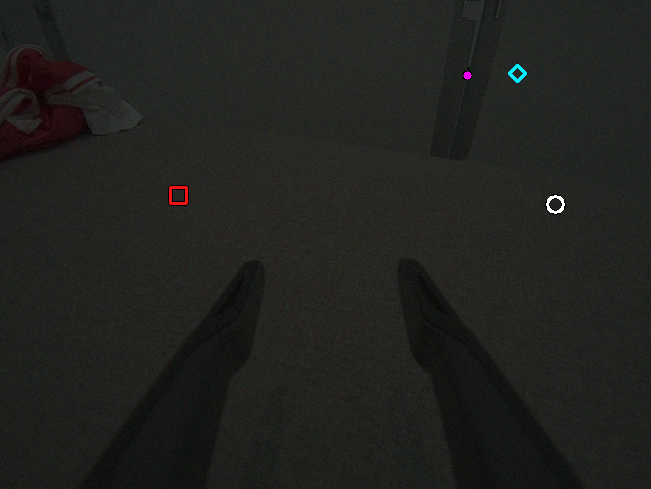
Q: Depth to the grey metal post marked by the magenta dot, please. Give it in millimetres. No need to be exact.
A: 509mm.
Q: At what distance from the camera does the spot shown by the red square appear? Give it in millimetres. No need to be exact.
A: 253mm.
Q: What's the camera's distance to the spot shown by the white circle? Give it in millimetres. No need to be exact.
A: 253mm.
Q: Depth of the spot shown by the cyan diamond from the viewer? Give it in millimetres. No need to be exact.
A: 487mm.
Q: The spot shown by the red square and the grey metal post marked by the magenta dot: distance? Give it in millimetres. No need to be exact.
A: 471mm.
